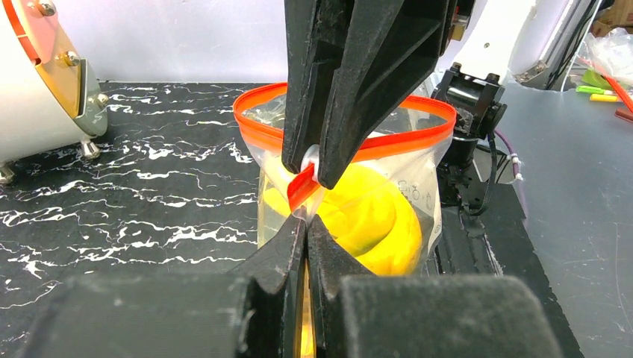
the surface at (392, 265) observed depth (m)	0.19
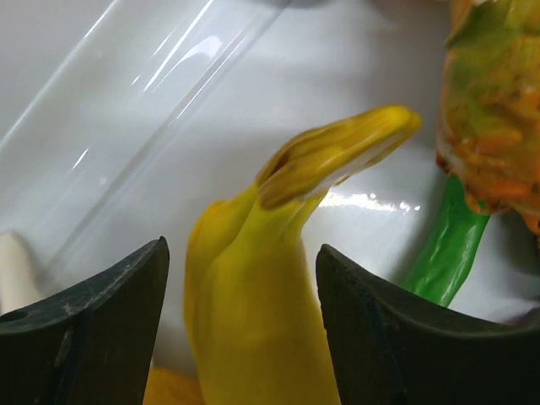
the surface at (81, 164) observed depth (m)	0.17
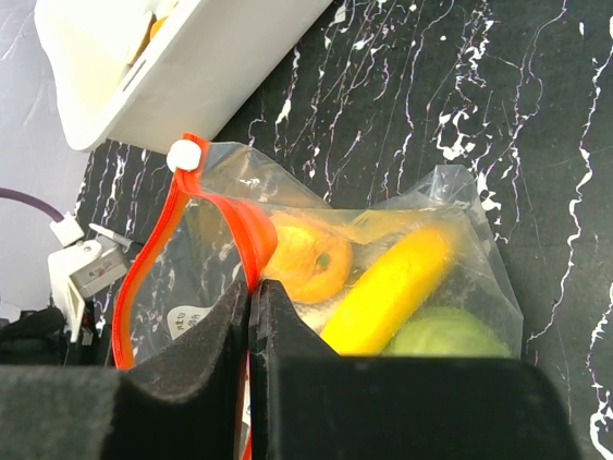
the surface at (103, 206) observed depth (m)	0.66
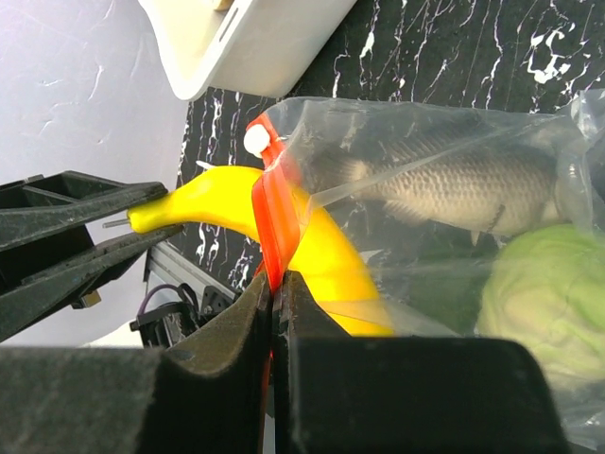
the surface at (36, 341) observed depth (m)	0.71
